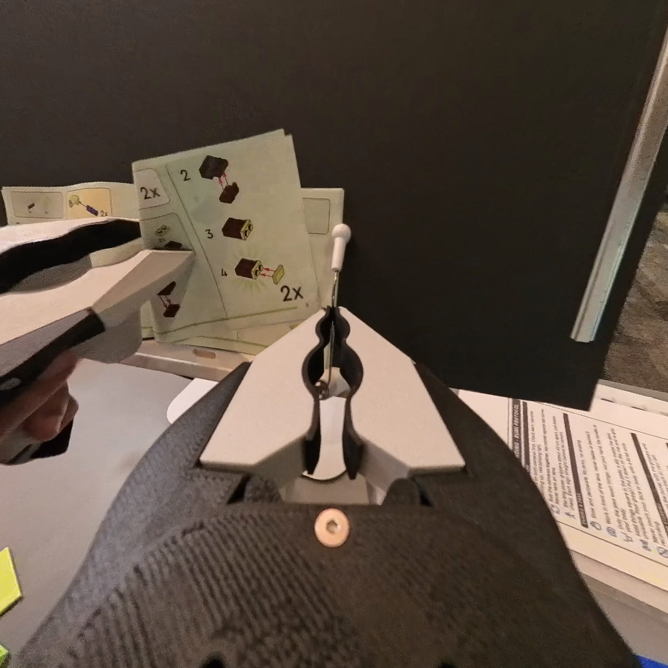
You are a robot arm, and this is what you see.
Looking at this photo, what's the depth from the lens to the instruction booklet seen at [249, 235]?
Approx. 165 mm.
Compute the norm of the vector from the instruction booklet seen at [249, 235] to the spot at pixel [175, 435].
Approx. 127 mm.
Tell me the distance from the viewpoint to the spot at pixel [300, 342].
Approx. 104 mm.
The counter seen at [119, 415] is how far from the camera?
Approx. 330 mm.
